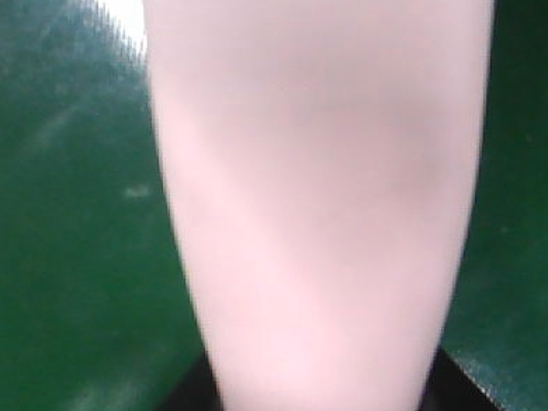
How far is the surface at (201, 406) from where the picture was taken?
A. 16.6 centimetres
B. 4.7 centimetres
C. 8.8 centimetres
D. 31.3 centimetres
C.
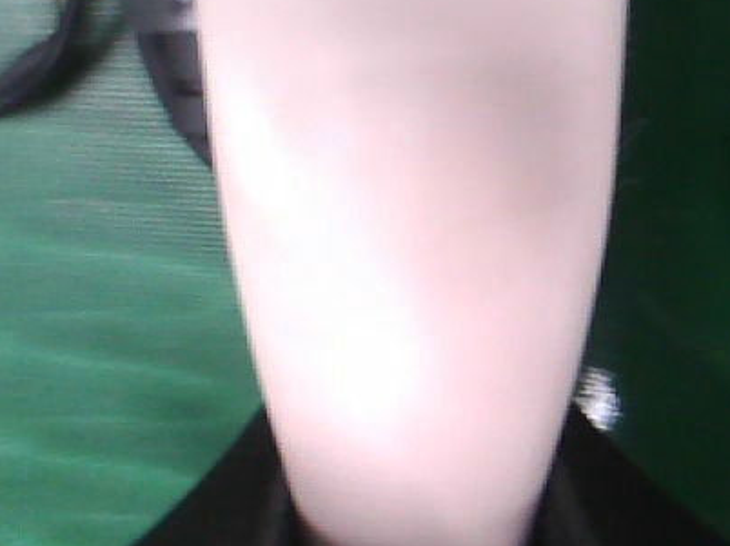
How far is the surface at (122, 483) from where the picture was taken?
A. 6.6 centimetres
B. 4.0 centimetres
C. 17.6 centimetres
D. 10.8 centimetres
C.
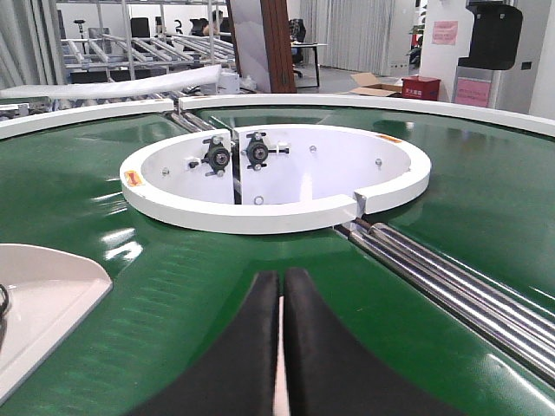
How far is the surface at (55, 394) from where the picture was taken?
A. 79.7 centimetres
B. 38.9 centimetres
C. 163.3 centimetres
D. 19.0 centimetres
B.
